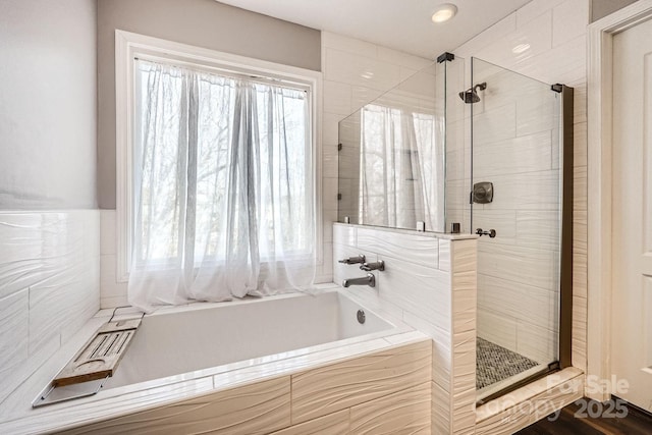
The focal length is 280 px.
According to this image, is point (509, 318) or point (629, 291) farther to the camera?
point (509, 318)

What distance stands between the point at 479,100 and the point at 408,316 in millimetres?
1140

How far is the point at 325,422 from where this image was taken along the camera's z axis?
95 centimetres

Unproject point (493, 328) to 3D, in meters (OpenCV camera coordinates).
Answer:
(0.95, 0.63, 1.56)

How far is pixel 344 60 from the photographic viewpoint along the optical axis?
1967 mm

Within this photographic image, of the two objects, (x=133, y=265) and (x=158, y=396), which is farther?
(x=133, y=265)

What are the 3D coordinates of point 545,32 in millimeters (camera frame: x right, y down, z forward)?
(1271, -1074, 1594)

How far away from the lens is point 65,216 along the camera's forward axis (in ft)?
3.71

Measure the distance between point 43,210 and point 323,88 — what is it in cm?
160

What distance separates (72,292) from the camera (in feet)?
3.87

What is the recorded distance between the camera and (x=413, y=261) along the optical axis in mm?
1221

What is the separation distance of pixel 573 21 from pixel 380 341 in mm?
1932

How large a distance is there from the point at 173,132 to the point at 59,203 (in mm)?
629

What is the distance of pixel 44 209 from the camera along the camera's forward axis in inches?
39.6

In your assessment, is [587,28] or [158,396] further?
[587,28]

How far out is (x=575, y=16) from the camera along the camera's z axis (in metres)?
1.46

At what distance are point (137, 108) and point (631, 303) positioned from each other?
271 centimetres

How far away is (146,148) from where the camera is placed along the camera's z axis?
58.4 inches

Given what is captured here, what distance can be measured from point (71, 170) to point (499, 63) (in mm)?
2521

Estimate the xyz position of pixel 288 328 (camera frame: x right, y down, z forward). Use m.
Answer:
(-0.22, 0.67, 1.66)

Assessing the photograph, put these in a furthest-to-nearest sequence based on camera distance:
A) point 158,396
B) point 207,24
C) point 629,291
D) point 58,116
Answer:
point 207,24 → point 629,291 → point 58,116 → point 158,396

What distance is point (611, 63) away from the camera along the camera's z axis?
1373mm

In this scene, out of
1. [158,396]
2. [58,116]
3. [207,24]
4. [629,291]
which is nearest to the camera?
[158,396]
